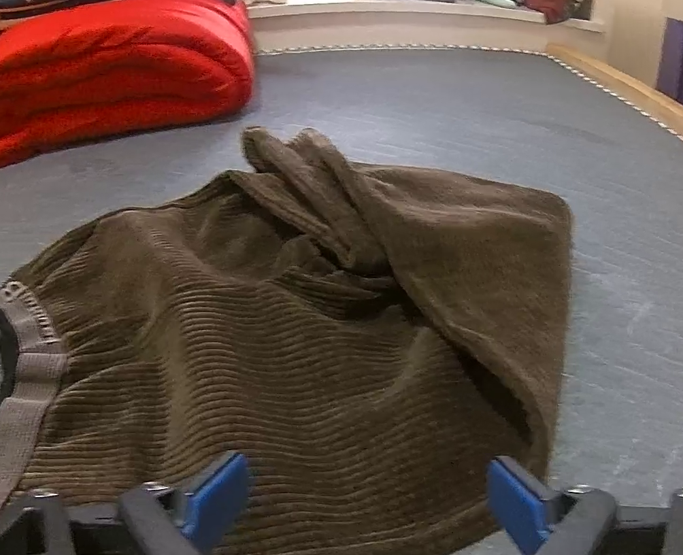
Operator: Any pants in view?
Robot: yes
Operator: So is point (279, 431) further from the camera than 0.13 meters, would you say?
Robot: yes
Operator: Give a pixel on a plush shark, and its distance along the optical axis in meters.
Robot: There isn't a plush shark in this view.
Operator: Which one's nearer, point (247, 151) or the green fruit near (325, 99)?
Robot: I'd need a view that shows the green fruit, and this one doesn't.
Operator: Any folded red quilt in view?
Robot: yes
